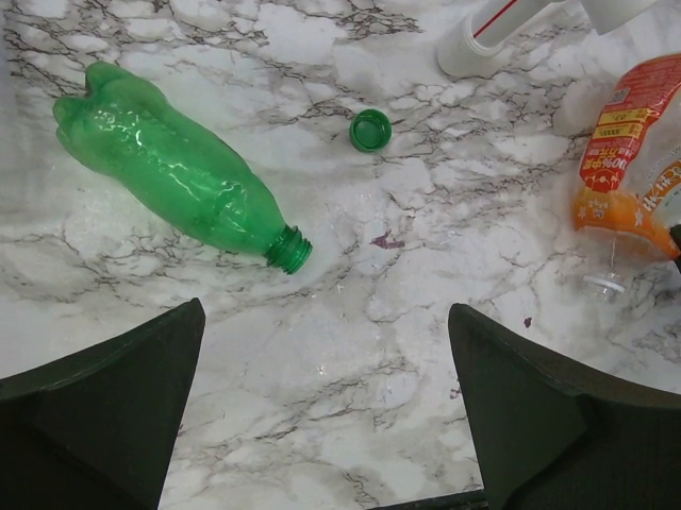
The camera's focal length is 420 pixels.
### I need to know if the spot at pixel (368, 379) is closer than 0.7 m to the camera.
yes

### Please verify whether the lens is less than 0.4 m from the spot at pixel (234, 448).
yes

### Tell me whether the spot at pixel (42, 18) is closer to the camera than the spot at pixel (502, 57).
yes

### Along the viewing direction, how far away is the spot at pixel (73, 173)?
The camera is 0.266 m from the spot at pixel (73, 173).

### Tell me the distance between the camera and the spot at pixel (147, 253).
About 0.278 m from the camera.

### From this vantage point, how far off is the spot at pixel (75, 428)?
Roughly 0.079 m from the viewpoint.

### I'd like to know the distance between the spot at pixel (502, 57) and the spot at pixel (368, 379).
Close to 0.289 m.

